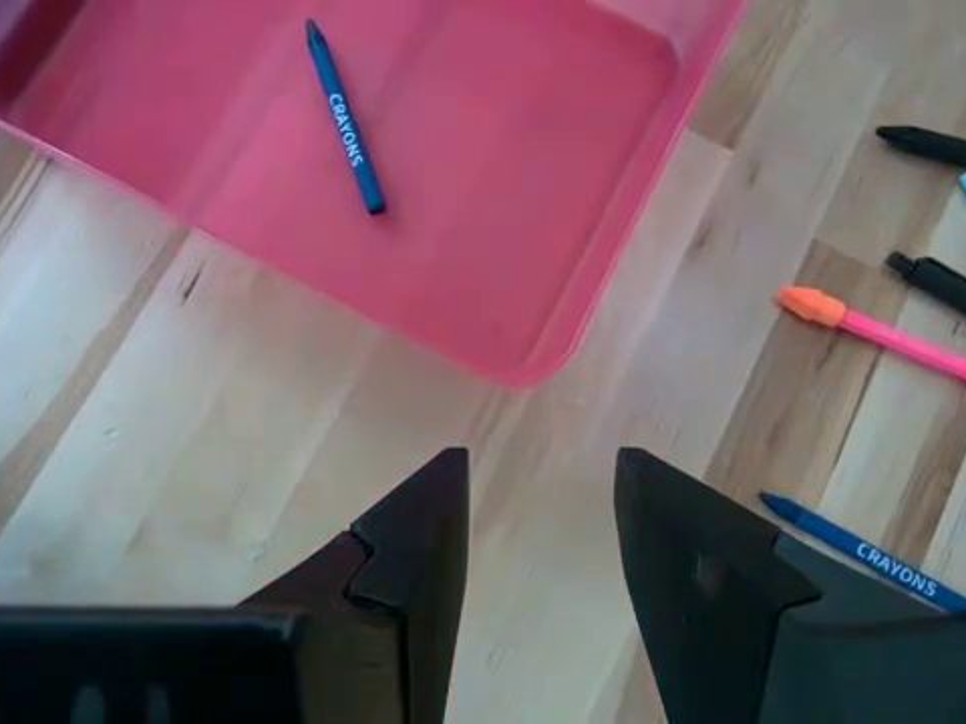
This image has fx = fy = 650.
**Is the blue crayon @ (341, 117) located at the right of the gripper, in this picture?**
No.

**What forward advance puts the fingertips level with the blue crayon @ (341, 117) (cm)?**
18.3

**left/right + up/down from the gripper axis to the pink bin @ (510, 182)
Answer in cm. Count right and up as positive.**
-0.4, 3.6

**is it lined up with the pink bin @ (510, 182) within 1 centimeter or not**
No.

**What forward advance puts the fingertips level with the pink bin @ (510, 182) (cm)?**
17.9

